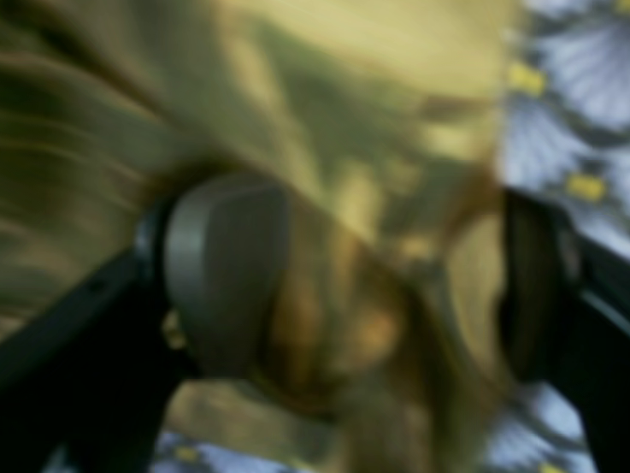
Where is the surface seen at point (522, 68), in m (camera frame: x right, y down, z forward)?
(0.046, -0.037, 0.098)

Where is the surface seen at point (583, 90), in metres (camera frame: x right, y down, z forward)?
(0.058, -0.032, 0.095)

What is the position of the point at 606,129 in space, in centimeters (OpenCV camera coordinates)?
(6.3, -2.3, 9.5)

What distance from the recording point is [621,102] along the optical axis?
0.09 m

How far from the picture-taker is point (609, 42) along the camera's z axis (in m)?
0.09

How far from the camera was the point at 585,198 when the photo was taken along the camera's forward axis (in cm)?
10.0

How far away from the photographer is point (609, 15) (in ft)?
0.30

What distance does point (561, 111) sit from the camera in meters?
0.10

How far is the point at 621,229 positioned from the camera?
3.89 inches

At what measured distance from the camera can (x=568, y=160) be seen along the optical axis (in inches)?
3.91

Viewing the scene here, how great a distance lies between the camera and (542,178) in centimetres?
10.2

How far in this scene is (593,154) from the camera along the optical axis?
97 mm
